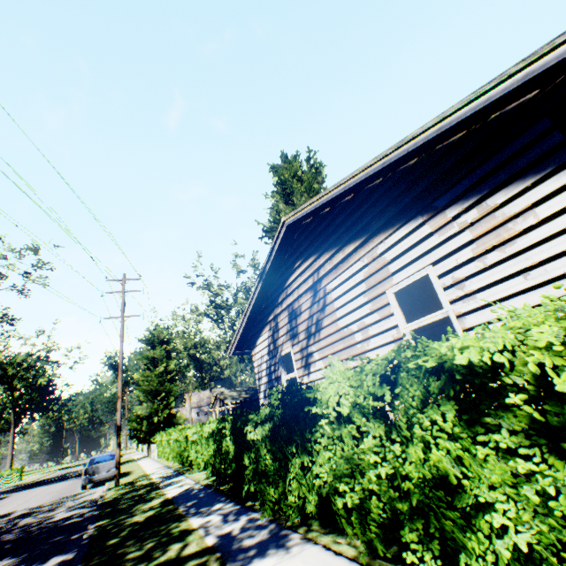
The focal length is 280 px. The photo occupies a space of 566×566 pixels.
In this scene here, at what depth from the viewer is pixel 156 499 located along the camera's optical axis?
9.16 meters

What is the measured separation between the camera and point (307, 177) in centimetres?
1858

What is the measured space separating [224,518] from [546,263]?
23.8 feet

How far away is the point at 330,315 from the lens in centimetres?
702

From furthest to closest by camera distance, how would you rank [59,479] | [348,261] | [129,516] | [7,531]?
[59,479] → [7,531] → [129,516] → [348,261]

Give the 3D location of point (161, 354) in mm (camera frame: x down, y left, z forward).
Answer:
(9394, 16046, 37344)

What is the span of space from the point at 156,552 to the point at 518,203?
7.88 meters

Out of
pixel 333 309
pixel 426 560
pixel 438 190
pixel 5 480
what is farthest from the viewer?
pixel 5 480

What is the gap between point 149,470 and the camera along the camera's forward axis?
18.2m

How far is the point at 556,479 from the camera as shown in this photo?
1976 millimetres

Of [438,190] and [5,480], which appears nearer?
[438,190]

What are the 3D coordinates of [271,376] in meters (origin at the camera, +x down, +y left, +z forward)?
(3.23, 0.41, 9.79)

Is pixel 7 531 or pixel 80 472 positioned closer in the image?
pixel 7 531

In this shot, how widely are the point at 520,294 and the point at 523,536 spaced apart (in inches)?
104

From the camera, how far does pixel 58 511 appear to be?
11359 mm

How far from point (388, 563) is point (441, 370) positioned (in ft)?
7.68

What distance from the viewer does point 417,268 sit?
16.2 feet

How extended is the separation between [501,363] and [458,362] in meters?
0.40

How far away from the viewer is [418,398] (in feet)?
9.93

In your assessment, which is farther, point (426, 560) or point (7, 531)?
point (7, 531)

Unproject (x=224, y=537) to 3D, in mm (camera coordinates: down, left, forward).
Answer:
(4475, 1035, 4980)

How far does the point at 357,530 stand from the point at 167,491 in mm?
9414

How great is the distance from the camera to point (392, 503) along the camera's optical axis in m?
3.38
